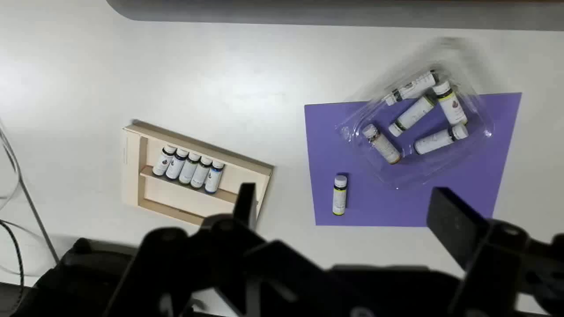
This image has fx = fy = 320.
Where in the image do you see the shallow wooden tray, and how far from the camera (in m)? (198, 148), 0.61 m
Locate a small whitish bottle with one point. (339, 196)
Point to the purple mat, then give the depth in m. (374, 215), 0.63 m
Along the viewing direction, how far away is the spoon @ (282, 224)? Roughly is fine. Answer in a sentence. I can't tell, because I don't see any spoon.
